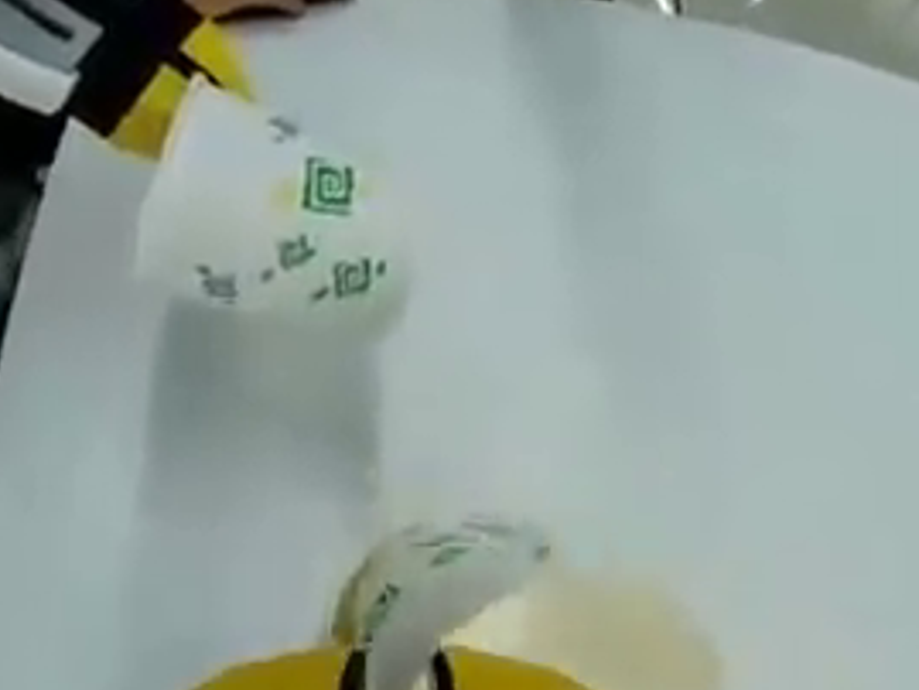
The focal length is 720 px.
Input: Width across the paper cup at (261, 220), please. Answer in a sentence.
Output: I'd put it at 5.3 centimeters.
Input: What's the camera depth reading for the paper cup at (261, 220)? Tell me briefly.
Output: Around 19.4 centimeters.
